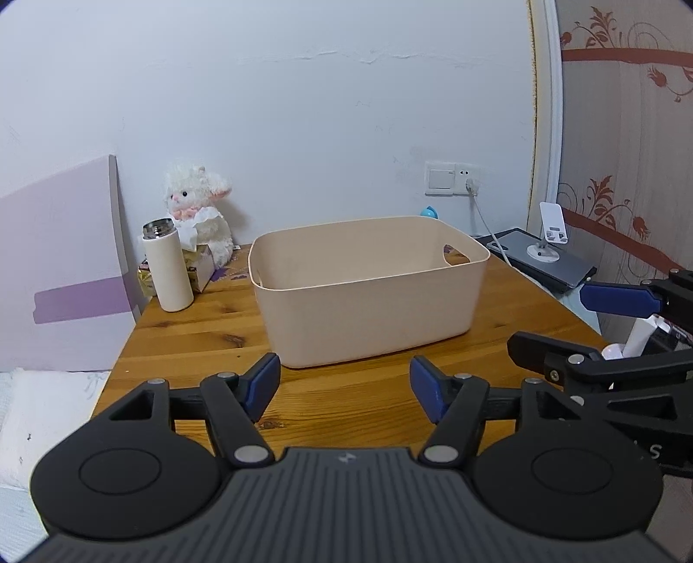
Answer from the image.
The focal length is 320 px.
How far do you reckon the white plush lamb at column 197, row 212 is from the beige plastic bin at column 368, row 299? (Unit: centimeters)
about 46.1 centimetres
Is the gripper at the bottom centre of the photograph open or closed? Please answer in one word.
Open
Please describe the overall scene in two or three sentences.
A wooden table stands against a pale wall, with a large, empty beige bin at its centre. A white bottle and a fluffy plush toy are on the left, while a white stand rests on a dark, flat object on the right. Black gripper parts with dark blue pads appear in the foreground and at the right edge.
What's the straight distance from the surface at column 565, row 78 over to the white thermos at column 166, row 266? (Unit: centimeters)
about 115.0 centimetres
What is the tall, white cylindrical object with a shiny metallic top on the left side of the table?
It is a thermos bottle.
